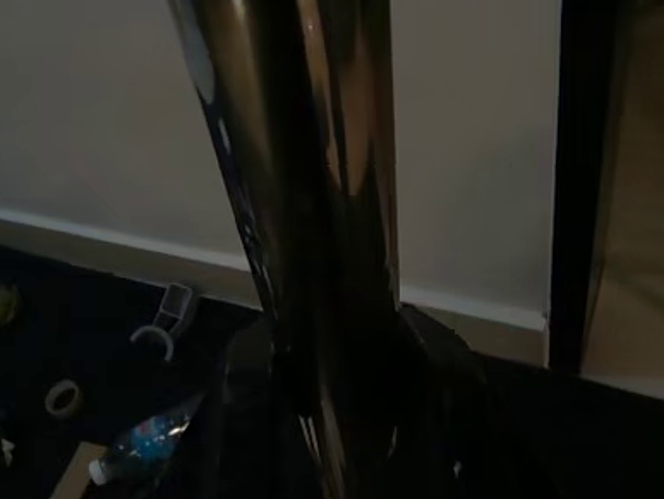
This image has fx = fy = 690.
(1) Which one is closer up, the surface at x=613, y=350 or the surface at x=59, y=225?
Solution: the surface at x=613, y=350
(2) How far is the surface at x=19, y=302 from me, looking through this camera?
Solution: ~937 millimeters
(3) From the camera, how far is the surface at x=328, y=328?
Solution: ~80 millimeters
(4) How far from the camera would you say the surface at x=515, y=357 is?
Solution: ~776 millimeters
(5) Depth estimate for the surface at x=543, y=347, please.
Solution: ~747 millimeters
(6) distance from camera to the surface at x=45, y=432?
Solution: ~819 millimeters
